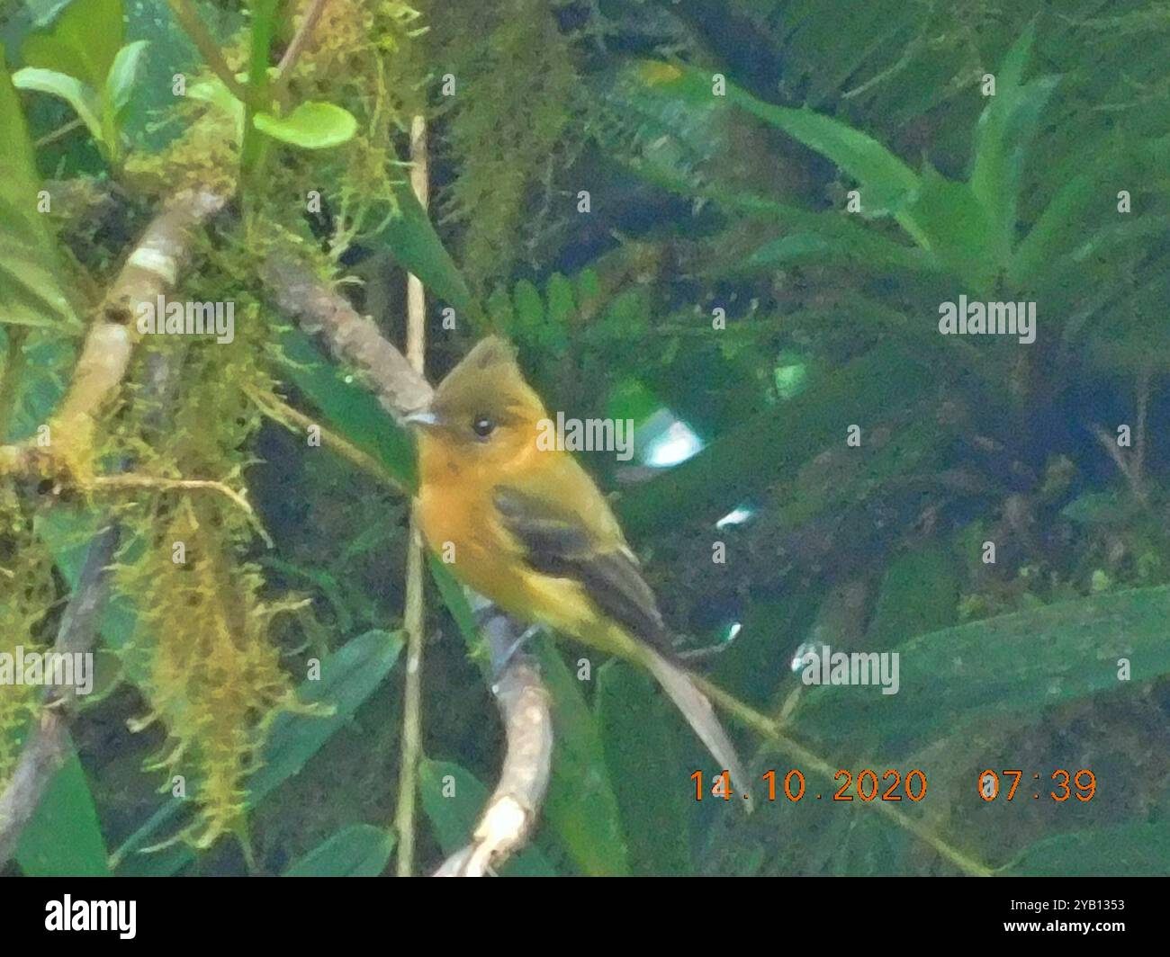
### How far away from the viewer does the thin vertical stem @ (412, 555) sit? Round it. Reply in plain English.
The depth is 45 centimeters.

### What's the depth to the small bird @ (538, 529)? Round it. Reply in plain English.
About 44 centimeters.

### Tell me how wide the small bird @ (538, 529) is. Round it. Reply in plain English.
Best guess: 4 centimeters.

